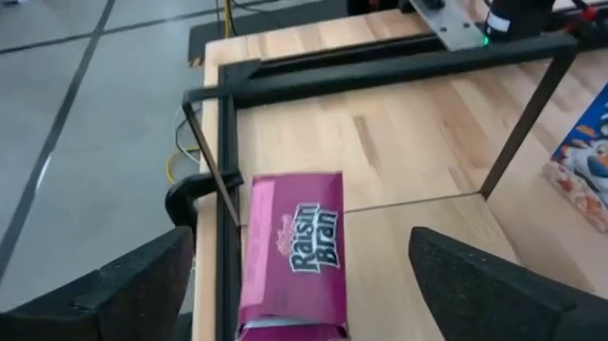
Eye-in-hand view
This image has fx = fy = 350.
Input: Please check if the Raisin Bran lettering's width goes beyond 3.7cm. (Y/N)
Output: N
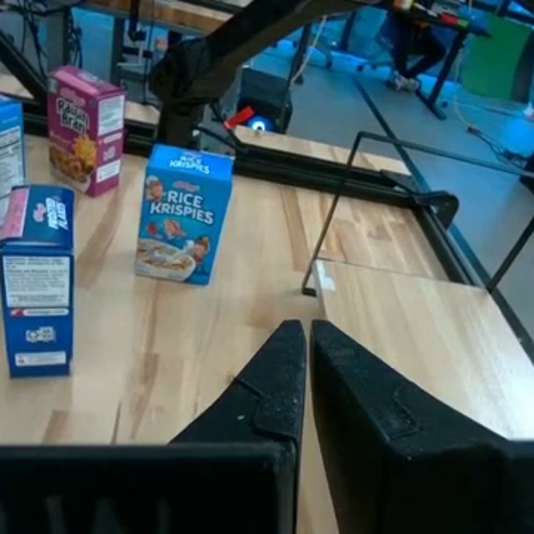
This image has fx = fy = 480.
Input: Please check if the pink Raisin Bran cereal box at (86, 101)'s width goes beyond 10cm. (Y/N)
Output: N
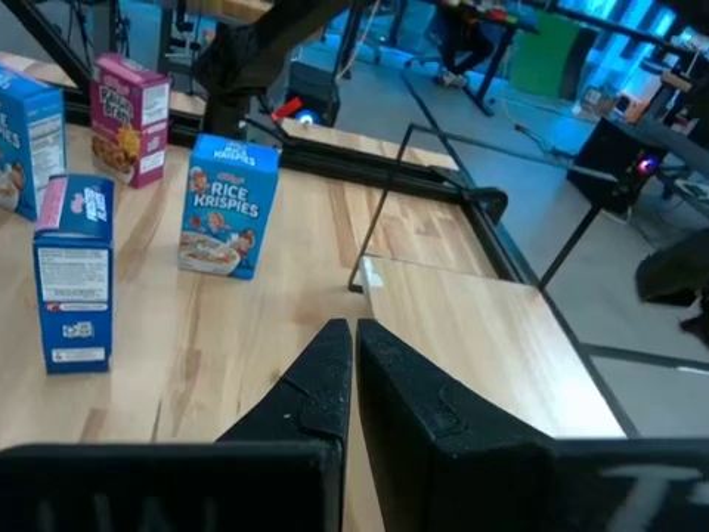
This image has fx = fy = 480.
Input: Please check if the blue box at (235, 167)'s width goes beyond 14cm. (Y/N)
Output: N
